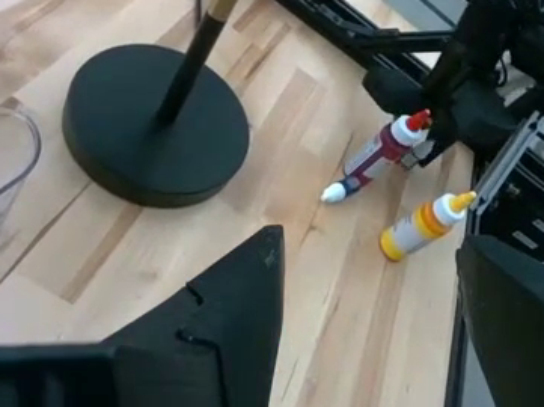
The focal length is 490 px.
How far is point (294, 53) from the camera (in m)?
0.588
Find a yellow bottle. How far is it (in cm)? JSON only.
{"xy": [427, 225], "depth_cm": 45.8}
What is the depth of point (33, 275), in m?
0.321
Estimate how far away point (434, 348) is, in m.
0.474
